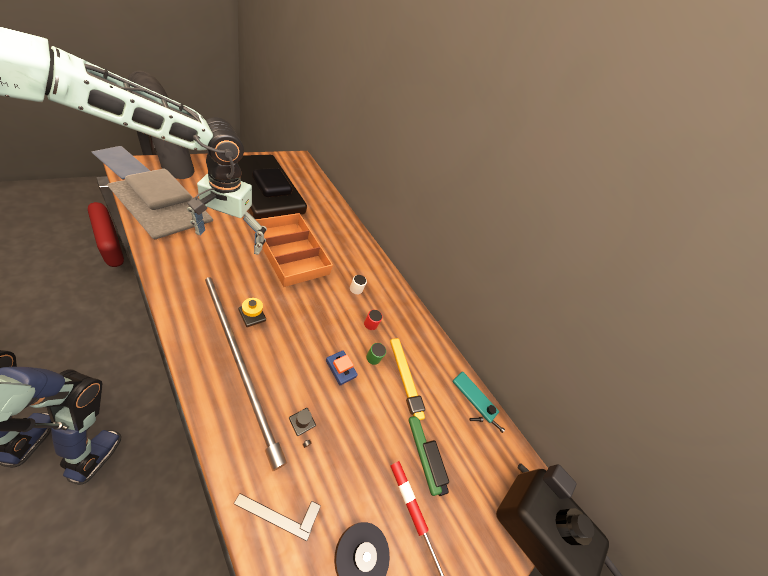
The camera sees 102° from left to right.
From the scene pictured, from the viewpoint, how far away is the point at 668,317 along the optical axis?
2.082 ft

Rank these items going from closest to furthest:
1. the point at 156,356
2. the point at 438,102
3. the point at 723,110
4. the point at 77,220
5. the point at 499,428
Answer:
1. the point at 723,110
2. the point at 438,102
3. the point at 499,428
4. the point at 156,356
5. the point at 77,220

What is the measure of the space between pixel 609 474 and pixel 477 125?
3.231 feet

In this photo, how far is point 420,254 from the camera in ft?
3.81

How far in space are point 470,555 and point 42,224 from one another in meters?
2.53

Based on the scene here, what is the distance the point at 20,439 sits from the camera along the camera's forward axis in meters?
1.11

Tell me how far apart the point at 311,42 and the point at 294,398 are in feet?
4.68

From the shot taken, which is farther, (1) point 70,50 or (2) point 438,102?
(1) point 70,50

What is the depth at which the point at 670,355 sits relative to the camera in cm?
64.9

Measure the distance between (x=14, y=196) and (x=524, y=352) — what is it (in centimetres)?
275.3

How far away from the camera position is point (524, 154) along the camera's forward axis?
769mm

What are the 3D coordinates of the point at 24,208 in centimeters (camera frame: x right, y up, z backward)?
(-201.8, 44.6, -176.3)

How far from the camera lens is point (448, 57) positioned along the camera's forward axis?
0.86 m

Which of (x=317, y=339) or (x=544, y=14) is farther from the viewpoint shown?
(x=317, y=339)

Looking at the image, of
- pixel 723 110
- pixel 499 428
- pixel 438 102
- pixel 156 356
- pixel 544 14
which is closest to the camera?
pixel 723 110

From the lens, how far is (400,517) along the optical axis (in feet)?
2.51

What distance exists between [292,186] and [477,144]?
30.88 inches

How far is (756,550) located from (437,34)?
1.38 meters

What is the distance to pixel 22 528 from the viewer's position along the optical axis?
42.07 inches

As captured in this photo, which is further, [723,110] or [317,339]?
[317,339]

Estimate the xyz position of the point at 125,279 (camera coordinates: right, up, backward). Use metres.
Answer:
(-1.401, 0.046, -1.702)

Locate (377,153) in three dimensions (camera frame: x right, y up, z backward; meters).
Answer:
(-0.025, 0.511, -1.194)

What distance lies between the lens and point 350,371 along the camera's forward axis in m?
0.92
